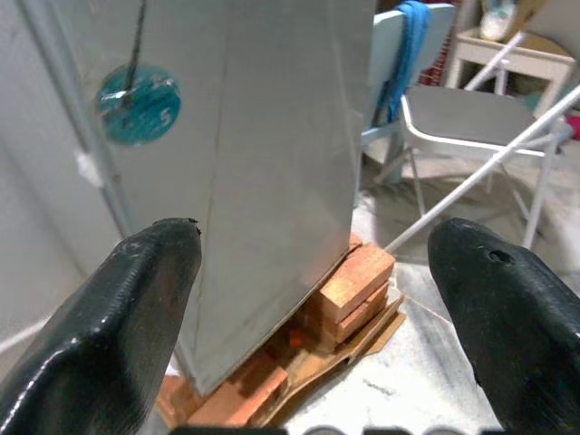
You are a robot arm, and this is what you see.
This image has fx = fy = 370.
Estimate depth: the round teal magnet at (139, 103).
12.2 inches

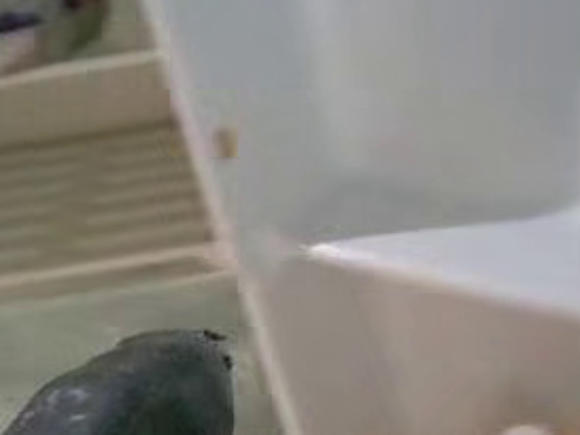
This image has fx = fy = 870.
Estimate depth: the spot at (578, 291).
14.1 inches

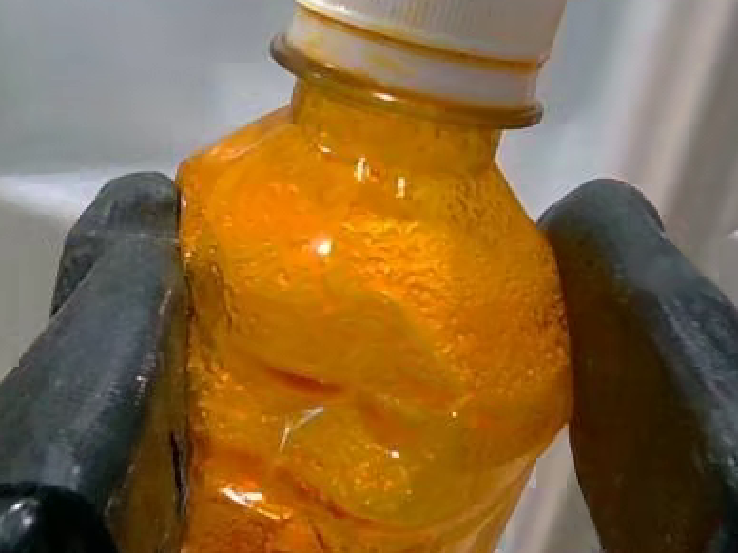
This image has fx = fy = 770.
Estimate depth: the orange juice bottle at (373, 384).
3.0 inches

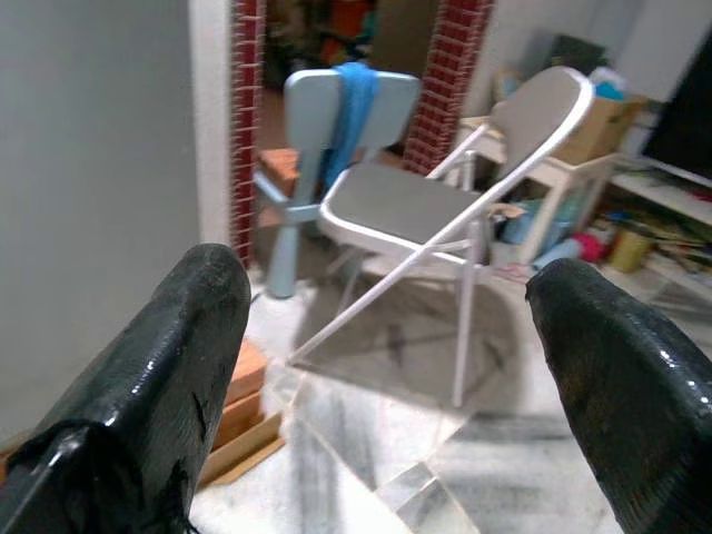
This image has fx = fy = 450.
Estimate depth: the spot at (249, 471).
34.6 inches

